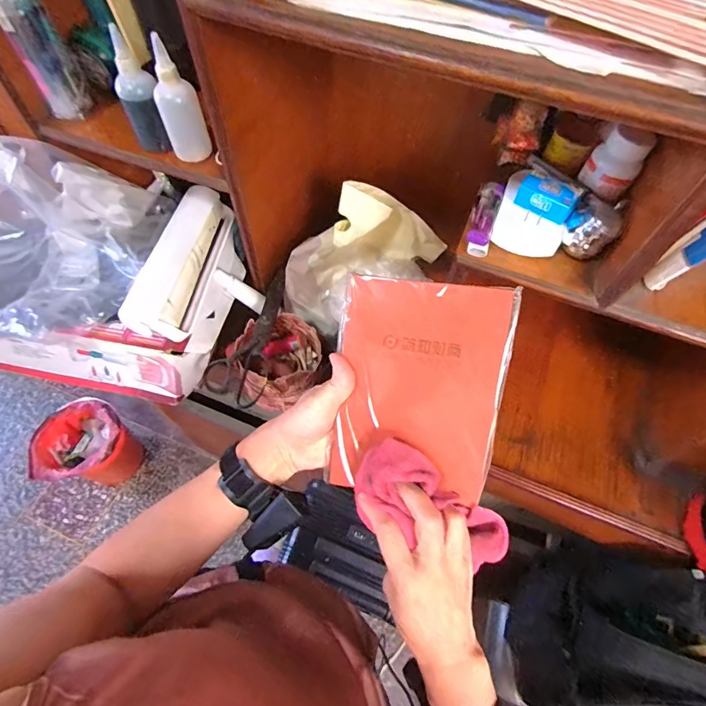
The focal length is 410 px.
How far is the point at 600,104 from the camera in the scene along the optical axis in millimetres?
273

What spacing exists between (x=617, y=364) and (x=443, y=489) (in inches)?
18.44

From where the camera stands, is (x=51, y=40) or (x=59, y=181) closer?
(x=51, y=40)

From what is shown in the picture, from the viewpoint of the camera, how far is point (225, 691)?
239 millimetres

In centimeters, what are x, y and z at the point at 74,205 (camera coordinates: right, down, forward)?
(-39.8, -21.1, 58.7)

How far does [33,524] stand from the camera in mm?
1427

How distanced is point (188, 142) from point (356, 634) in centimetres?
61.0

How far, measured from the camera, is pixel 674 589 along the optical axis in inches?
22.47

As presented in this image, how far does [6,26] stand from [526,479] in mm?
841

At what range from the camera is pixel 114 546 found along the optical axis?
0.38m

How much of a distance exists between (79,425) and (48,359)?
0.97 m

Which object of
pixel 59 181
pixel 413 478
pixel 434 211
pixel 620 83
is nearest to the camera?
pixel 620 83

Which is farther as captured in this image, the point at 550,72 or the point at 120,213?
the point at 120,213

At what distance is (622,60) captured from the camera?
10.88 inches

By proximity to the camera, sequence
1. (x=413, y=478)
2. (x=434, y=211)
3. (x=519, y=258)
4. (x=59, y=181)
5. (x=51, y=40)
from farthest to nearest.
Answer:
(x=434, y=211) → (x=59, y=181) → (x=51, y=40) → (x=519, y=258) → (x=413, y=478)

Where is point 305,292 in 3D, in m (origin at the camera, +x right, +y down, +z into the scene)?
(-0.074, -0.094, 0.636)

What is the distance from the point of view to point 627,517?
571 millimetres

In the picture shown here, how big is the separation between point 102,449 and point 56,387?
563 mm

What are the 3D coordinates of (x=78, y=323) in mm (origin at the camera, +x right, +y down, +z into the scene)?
(-366, -39, 549)

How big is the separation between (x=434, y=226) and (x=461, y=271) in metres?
0.34

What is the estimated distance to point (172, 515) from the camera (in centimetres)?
39.9

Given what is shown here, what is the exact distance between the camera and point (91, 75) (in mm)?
551

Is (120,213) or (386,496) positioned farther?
(120,213)
